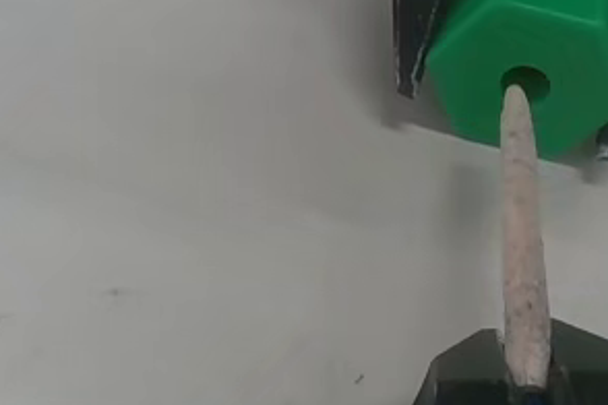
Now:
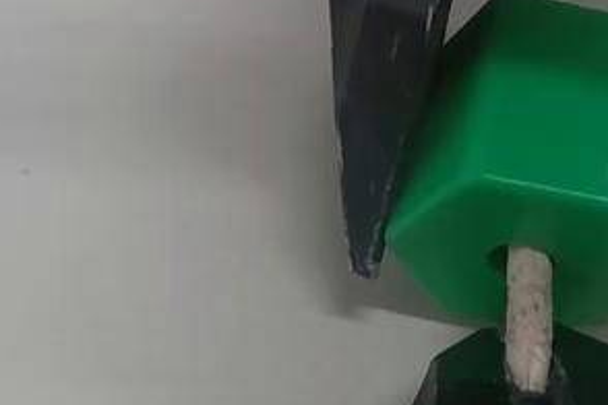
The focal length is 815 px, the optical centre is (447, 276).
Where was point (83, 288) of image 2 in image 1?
[155, 97]
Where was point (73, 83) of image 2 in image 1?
out of view
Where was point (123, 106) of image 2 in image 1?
out of view
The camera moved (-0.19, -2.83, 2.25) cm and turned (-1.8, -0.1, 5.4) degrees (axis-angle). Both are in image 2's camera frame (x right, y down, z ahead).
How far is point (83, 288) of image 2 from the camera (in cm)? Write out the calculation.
Match in image 1: (155, 97)
Lens distortion: small
Without the rotation = (155, 97) rotated by (1.8, 0.1, -5.4) degrees = (138, 99)
Shift in y = 99 - 288 = -189 px
Pixels from centre = 99 - 276 = -177 px
Depth = (focal length × move down - pixels from centre × move ahead) / shift = (815 × (-2.83) - (-177) × 2.25) / (-189) = (-2306.45 - (-398.25)) / (-189) = -1908.2 / (-189) = 10.1 cm
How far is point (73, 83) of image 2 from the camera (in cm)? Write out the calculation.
Match in image 1: out of view, so can't triangulate
Depth by eye ≈ 11.9 cm
